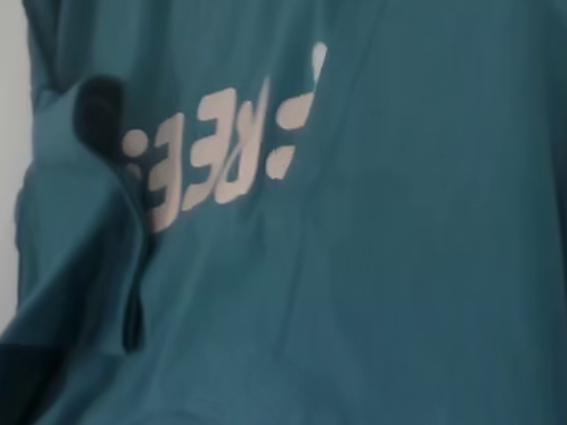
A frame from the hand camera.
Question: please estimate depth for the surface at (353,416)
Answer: 27.7 centimetres.

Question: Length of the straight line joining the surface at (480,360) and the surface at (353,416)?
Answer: 5.1 centimetres.

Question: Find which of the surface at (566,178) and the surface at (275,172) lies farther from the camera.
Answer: The surface at (275,172).

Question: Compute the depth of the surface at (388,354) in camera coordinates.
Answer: 27.2 centimetres.

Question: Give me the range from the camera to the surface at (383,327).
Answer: 27.7 centimetres.

